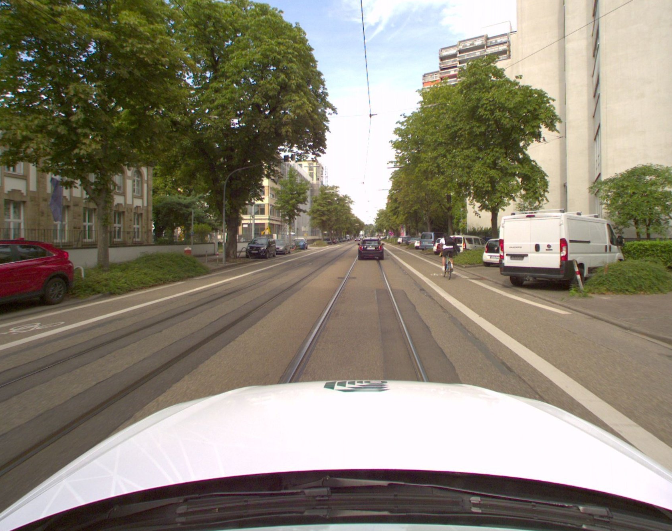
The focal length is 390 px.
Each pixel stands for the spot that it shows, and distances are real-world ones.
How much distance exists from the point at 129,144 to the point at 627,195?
67.4 feet

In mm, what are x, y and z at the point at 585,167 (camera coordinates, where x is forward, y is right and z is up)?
(25591, 17278, 6726)

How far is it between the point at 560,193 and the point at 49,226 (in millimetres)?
38036

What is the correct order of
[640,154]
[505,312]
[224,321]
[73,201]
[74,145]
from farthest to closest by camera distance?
1. [73,201]
2. [640,154]
3. [74,145]
4. [505,312]
5. [224,321]

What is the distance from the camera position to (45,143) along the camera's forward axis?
423 inches

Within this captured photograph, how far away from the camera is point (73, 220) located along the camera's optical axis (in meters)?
25.3

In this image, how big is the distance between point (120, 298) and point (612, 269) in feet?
45.1

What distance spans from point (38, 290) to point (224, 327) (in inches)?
240

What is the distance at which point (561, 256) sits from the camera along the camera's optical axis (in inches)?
413

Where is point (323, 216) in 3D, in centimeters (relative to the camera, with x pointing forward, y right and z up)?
(7223, -216, 909)

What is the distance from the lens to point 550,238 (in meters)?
10.7

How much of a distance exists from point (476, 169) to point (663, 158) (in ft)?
32.2

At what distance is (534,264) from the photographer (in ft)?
36.5

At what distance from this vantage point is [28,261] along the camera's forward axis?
944 centimetres

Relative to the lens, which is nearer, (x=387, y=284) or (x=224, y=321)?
(x=224, y=321)

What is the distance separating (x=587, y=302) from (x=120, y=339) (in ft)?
30.9

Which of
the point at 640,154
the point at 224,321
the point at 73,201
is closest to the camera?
the point at 224,321

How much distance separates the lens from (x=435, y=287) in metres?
11.8

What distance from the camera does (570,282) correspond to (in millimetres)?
10979

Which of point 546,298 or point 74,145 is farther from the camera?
point 74,145

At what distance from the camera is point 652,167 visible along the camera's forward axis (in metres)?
19.6

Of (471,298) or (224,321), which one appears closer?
(224,321)

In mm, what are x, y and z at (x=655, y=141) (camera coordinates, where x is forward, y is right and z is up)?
(19384, 16957, 6469)
